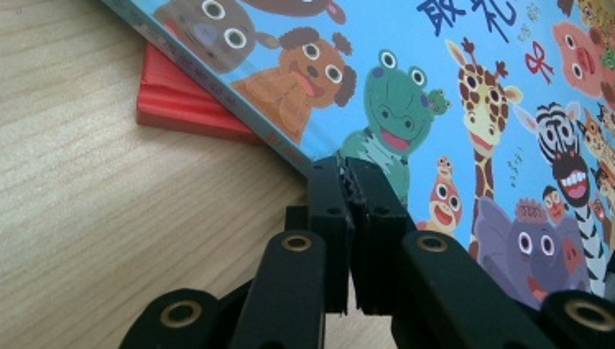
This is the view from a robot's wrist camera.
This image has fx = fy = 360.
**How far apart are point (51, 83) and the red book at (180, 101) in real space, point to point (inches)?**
1.3 inches

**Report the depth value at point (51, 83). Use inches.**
3.8 inches

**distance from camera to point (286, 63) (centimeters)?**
10.3 centimeters

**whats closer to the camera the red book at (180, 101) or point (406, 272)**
point (406, 272)

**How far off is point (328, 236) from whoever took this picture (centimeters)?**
7.7 centimeters

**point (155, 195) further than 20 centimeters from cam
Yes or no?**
no

